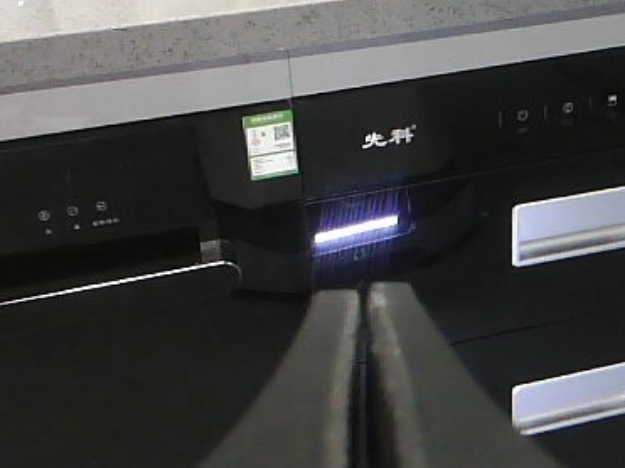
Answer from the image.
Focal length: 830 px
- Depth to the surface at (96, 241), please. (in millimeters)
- 770 millimeters or so.
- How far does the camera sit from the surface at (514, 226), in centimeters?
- Looks like 84.6 centimeters.
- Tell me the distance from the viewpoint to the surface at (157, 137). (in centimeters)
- Roughly 73.0 centimeters.
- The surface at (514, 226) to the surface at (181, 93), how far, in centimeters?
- It's about 36.3 centimeters.
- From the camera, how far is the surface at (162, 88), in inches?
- Close to 27.8 inches.
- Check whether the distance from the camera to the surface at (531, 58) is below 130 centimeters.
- Yes
